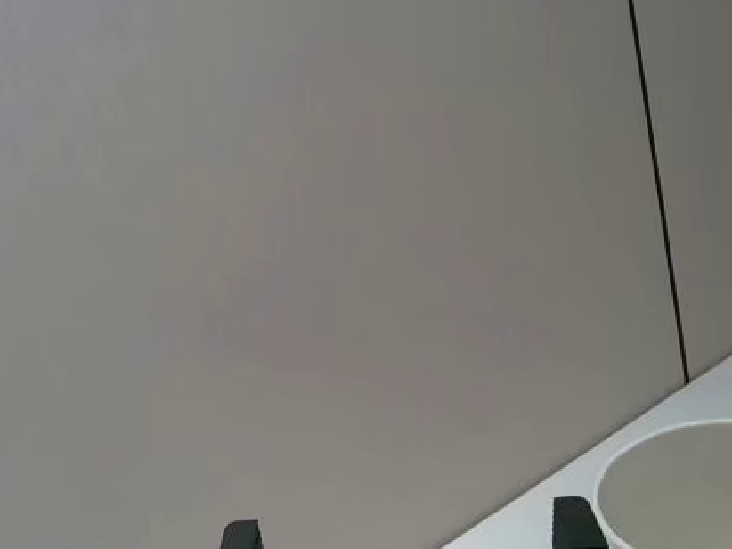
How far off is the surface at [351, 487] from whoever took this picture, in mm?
Somewhere near 386 mm.
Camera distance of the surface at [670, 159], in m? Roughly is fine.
It's 0.48 m away.
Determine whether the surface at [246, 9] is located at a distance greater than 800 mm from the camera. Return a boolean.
false
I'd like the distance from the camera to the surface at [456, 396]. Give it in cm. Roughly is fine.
Estimated at 41 cm.
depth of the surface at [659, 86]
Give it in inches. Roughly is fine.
18 in or so.
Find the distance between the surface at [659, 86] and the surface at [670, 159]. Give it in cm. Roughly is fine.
Somewhere around 5 cm.
